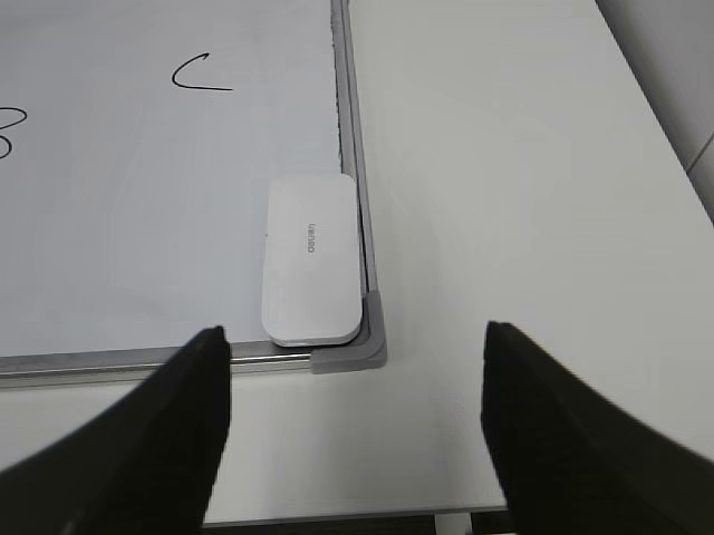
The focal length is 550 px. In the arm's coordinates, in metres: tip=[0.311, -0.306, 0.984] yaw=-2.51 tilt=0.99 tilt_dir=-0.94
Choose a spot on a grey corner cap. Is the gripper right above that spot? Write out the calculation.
Grey corner cap: pixel (367, 340)
Spot straight below the gripper: (346, 499)
Offset right in the picture ≈ 0.013 m
Offset up in the picture ≈ 0.084 m
Picture right, in the arm's axes = (cos(yaw), sin(yaw)) = (cos(-2.51), sin(-2.51)) = (-0.807, -0.590)
Picture up, in the arm's axes = (-sin(yaw), cos(yaw)) = (0.590, -0.807)
Move = offset right × picture right + offset up × picture up = 0.013 × (-0.807, -0.590) + 0.084 × (0.590, -0.807) = (0.039, -0.075) m
New position = tip + move = (0.311, -0.306) + (0.039, -0.075) = (0.350, -0.381) m
Length of the move = √(0.039² + (-0.075)²) = 0.085 m
Lined up (within 0.02 m)? 0.085 ≥ 0.02, so no
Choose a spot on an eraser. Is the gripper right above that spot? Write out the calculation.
Eraser: pixel (310, 260)
Spot straight below the gripper: (346, 499)
Offset right in the picture ≈ -0.022 m
Offset up in the picture ≈ 0.140 m
Picture right, in the arm's axes = (cos(yaw), sin(yaw)) = (cos(-2.51), sin(-2.51)) = (-0.807, -0.590)
Picture up, in the arm's axes = (-sin(yaw), cos(yaw)) = (0.590, -0.807)
Move = offset right × picture right + offset up × picture up = -0.022 × (-0.807, -0.590) + 0.140 × (0.590, -0.807) = (0.100, -0.100) m
New position = tip + move = (0.311, -0.306) + (0.100, -0.100) = (0.411, -0.406) m
Length of the move = √(0.100² + (-0.100)²) = 0.141 m
Lined up (within 0.02 m)? 0.141 ≥ 0.02, so no
